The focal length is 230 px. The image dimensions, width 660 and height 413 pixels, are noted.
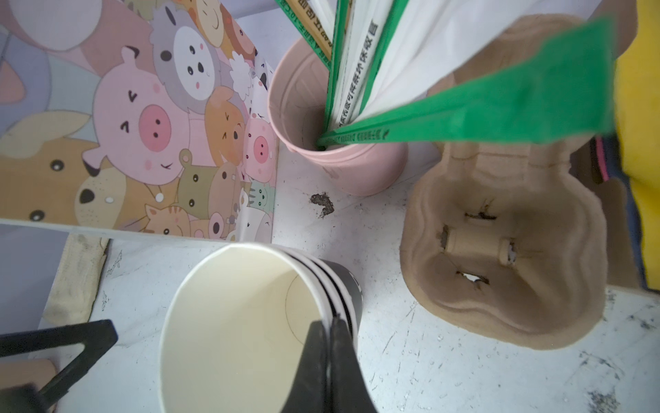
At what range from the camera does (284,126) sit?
0.18m

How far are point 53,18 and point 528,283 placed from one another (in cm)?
29.1

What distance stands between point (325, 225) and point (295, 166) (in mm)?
81

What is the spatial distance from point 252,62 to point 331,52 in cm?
11.4

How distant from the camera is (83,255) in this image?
39.7 centimetres

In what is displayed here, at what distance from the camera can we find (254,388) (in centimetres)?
13.4

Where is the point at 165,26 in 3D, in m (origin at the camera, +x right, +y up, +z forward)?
(-0.102, 0.103, 0.147)

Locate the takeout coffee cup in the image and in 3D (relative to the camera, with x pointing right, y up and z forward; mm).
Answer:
(232,322), at (-57, -70, 141)

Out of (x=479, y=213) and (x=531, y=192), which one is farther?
(x=479, y=213)

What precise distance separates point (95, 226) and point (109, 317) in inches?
14.63

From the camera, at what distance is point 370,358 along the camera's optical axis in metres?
0.21

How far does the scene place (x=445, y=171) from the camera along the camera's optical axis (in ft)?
0.55

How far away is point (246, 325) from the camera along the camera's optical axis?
0.491ft

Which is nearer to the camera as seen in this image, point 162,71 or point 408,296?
point 162,71

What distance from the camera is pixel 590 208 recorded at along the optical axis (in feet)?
0.44

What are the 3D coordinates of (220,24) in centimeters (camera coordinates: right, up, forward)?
(-9.0, 14.1, 19.8)

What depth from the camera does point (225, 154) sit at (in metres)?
0.20

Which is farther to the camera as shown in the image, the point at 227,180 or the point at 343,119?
the point at 227,180
